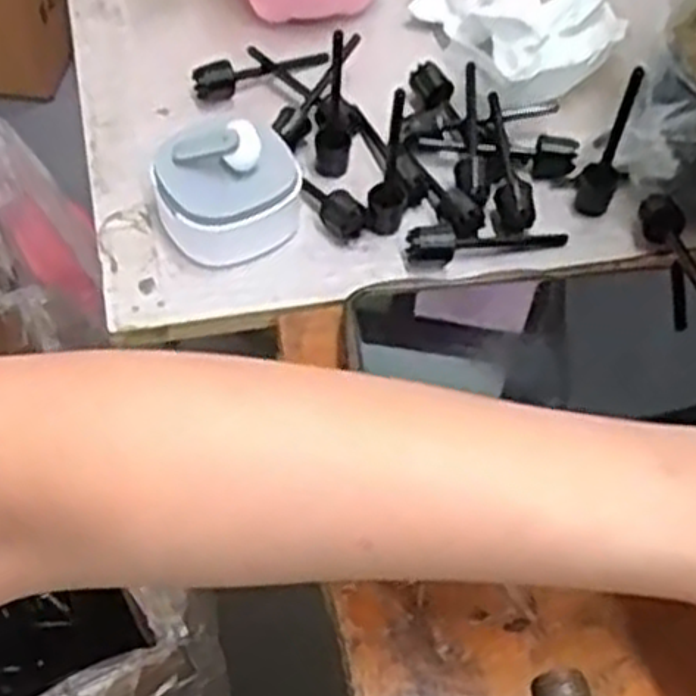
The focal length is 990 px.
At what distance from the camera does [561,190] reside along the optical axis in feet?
1.411

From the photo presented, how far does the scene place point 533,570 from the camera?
0.833ft

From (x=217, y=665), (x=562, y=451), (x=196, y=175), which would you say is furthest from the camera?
(x=217, y=665)

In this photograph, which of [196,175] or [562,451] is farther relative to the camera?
[196,175]

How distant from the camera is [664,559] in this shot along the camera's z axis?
0.826ft

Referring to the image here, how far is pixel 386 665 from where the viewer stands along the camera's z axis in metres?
0.301

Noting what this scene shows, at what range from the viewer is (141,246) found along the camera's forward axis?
0.405 m

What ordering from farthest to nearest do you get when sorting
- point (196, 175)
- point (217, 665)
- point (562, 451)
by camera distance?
point (217, 665) → point (196, 175) → point (562, 451)

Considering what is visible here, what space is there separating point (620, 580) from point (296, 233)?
0.674ft

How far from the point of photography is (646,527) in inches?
9.82

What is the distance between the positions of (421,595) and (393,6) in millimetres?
298

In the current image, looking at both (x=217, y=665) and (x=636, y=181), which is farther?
(x=217, y=665)

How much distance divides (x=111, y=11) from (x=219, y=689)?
389 millimetres

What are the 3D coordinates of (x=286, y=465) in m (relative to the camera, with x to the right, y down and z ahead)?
(-0.015, 0.029, 0.238)

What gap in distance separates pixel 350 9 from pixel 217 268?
16.0 cm

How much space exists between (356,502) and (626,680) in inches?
4.76

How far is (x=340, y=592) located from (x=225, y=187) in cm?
16.5

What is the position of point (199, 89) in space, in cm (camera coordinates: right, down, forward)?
(-6.6, -11.1, 44.9)

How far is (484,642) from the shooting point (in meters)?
0.307

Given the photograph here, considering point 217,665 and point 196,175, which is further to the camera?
point 217,665

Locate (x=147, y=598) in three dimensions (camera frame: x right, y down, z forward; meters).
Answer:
(-0.120, 0.150, 0.570)

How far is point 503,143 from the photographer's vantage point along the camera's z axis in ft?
1.399

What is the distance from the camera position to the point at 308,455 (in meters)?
0.242
